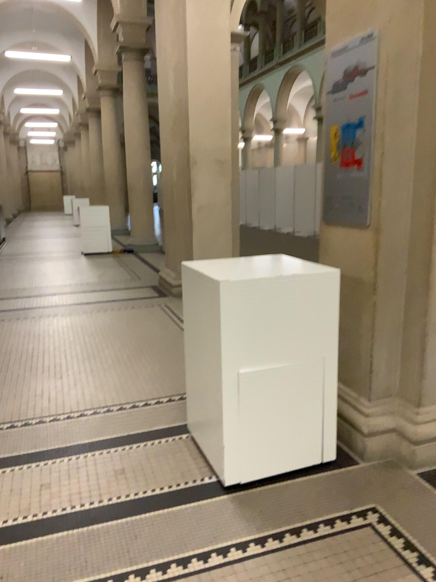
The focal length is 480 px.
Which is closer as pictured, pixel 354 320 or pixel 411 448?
pixel 411 448

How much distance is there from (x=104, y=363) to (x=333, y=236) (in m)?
2.14

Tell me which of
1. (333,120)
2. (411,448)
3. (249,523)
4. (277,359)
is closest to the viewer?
(249,523)

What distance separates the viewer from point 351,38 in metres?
2.40

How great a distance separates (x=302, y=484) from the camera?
2.29 meters

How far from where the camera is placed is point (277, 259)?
2.27 m

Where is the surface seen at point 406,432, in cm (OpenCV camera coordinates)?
(94, 71, 242)

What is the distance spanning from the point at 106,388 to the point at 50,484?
1.11m

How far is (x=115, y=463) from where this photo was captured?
8.13 ft

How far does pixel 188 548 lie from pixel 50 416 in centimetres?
147

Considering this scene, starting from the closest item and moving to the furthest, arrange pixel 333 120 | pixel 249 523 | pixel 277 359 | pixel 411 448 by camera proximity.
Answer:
1. pixel 249 523
2. pixel 277 359
3. pixel 411 448
4. pixel 333 120

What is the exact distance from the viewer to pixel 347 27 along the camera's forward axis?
2.44 meters

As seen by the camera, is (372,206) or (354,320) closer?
(372,206)

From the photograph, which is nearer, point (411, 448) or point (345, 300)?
point (411, 448)

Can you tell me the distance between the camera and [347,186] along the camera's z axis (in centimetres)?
253

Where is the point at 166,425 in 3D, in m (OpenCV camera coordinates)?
(-0.32, 0.81, 2.88)

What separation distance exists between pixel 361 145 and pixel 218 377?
1328 mm

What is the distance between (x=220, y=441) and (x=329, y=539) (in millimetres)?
606

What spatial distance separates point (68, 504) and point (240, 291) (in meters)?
1.23

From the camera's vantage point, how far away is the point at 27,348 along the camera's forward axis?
13.9 ft

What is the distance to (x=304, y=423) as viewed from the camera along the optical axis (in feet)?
7.71

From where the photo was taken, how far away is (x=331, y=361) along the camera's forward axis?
7.59 feet

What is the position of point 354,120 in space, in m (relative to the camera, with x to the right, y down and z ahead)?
(0.68, -0.85, 2.43)
